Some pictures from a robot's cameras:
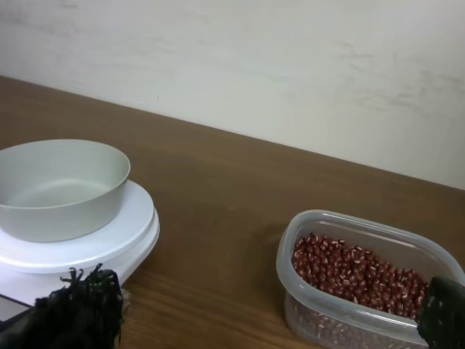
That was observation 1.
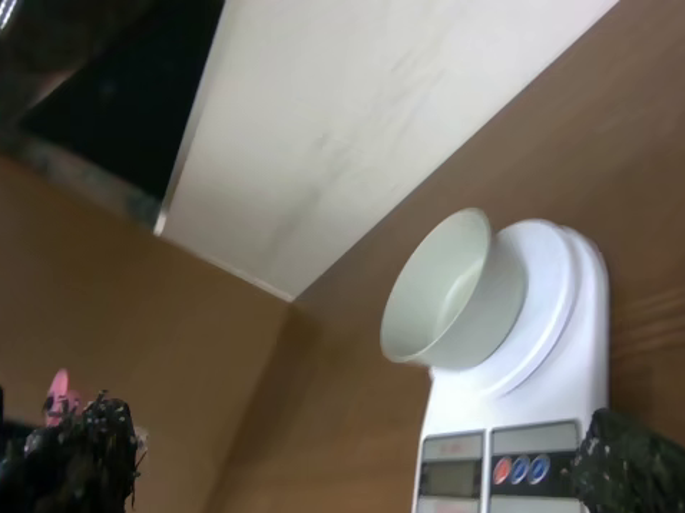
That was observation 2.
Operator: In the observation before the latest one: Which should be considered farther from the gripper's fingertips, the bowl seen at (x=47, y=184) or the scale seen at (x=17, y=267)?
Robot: the bowl
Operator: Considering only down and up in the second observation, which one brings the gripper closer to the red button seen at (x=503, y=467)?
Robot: down
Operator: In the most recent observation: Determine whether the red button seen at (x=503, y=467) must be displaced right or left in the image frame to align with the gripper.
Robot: left
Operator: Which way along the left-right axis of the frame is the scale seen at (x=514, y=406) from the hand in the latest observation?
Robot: right
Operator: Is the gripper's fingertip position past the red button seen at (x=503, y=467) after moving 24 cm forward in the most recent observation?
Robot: yes
